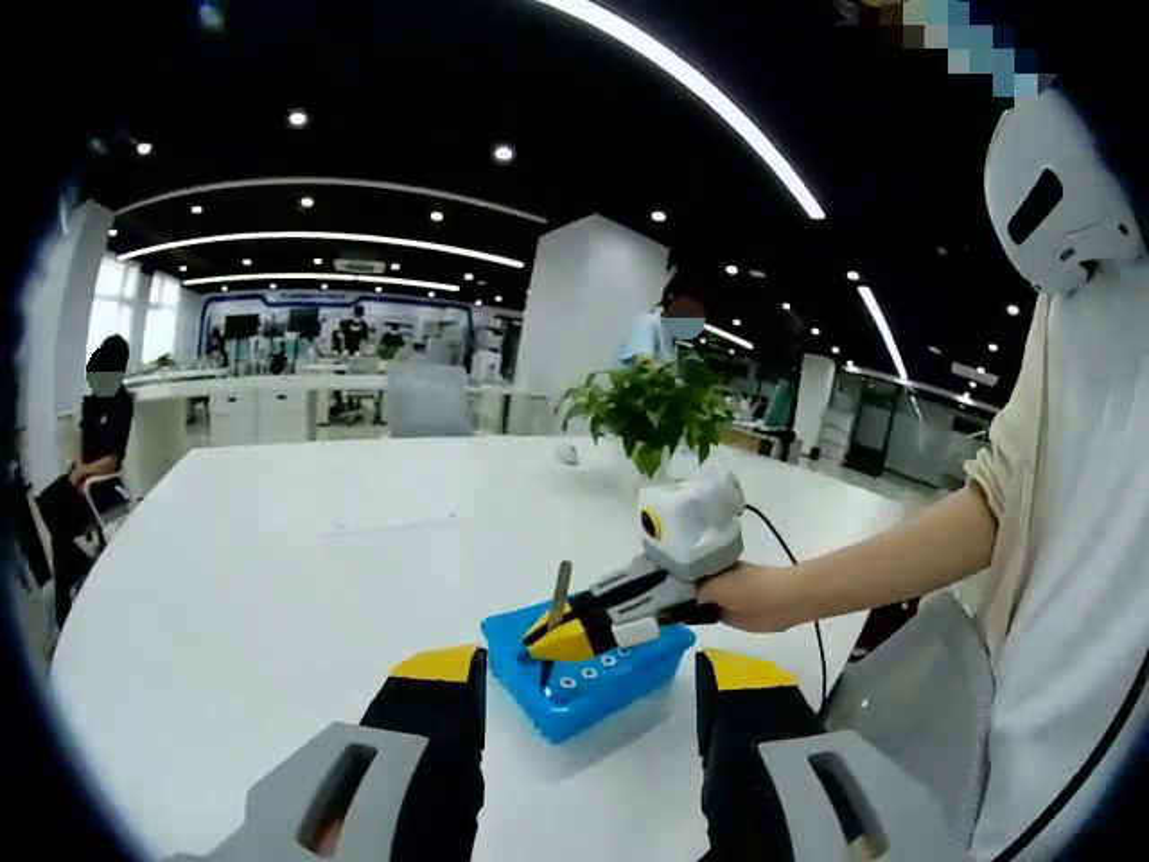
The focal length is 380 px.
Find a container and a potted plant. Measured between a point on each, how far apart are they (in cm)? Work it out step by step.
Container: pixel (629, 692), depth: about 28.3 cm
Potted plant: pixel (654, 404), depth: about 78.7 cm
Gap across the image: about 33.9 cm
Depth gap = 78.7 - 28.3 = 50.4 cm
Total distance = sqrt(gap across the image^2 + depth gap^2) = sqrt(33.9^2 + 50.4^2) = 60.7 cm
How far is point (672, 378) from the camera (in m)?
0.839
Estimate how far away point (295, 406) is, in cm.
193.5
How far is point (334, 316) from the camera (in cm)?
418.8
